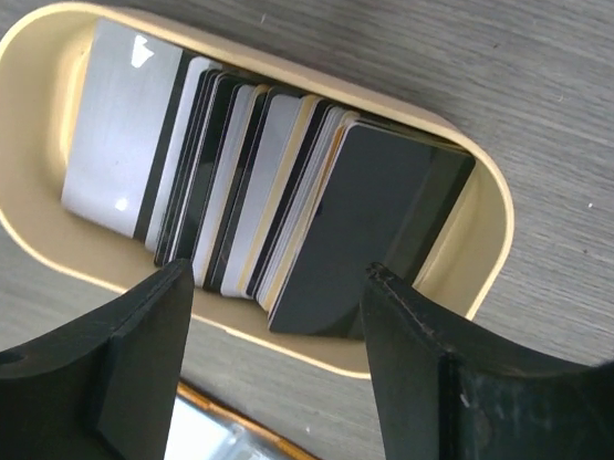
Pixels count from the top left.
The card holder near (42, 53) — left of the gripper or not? Yes.
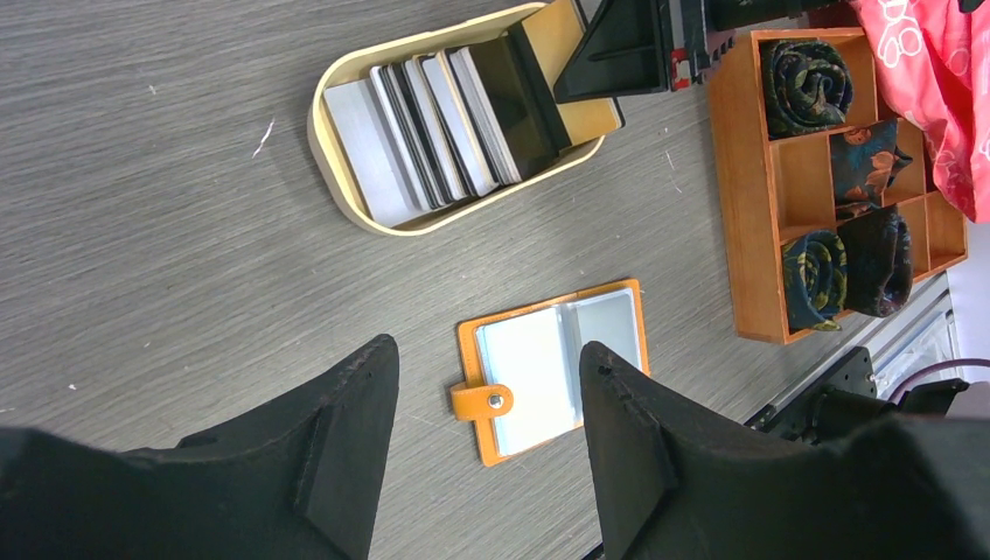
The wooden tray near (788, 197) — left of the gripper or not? No.
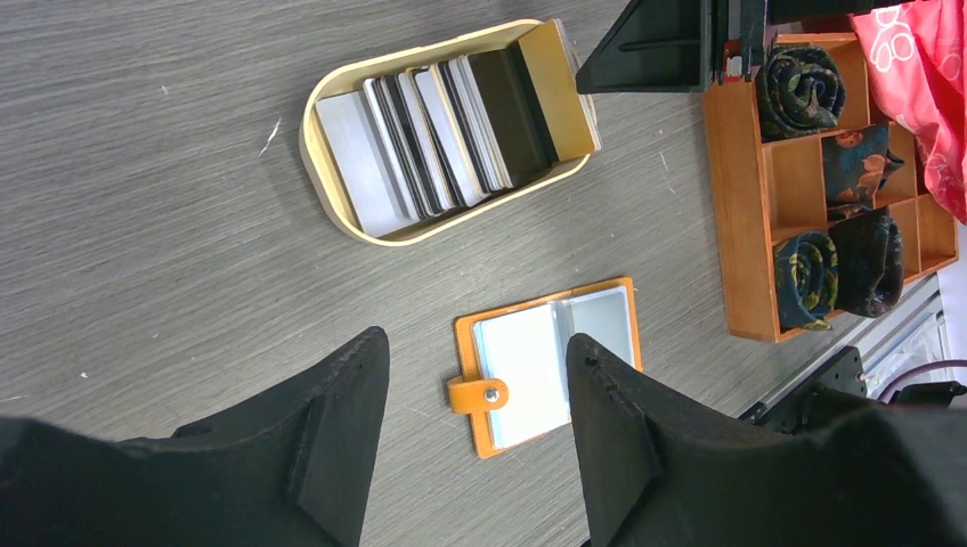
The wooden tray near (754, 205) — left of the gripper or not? No.
